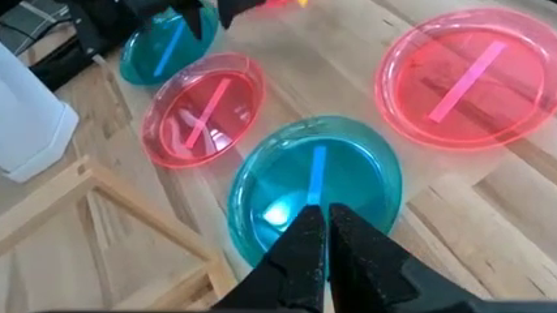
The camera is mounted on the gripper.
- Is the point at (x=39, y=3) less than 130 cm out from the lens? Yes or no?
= Yes.
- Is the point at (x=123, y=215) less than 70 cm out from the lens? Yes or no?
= Yes.
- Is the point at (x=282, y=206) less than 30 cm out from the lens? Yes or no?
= No.
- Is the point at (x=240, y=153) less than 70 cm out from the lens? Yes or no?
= Yes.
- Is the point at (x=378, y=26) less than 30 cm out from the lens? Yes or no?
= No.
